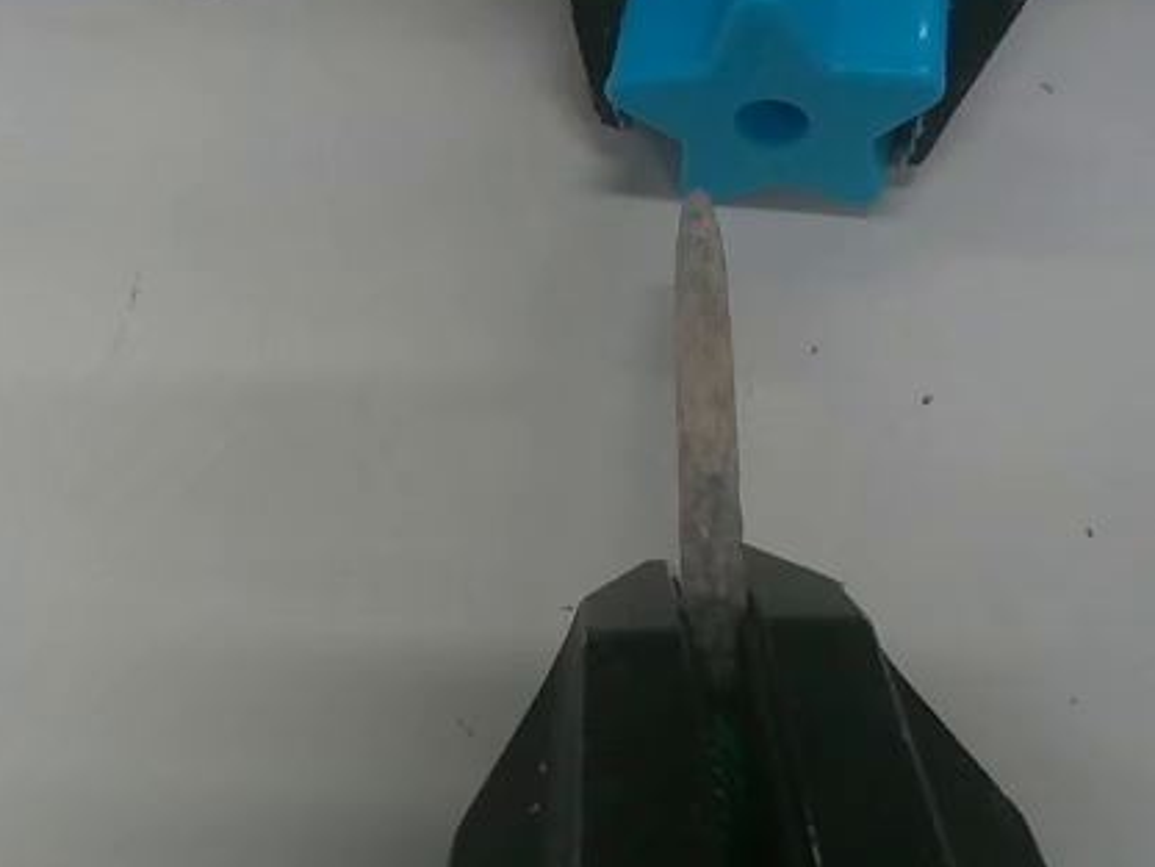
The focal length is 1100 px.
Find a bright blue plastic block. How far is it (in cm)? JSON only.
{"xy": [782, 34], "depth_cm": 10.1}
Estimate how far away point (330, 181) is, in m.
0.132
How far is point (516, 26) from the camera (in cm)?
13.7
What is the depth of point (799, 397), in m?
0.117
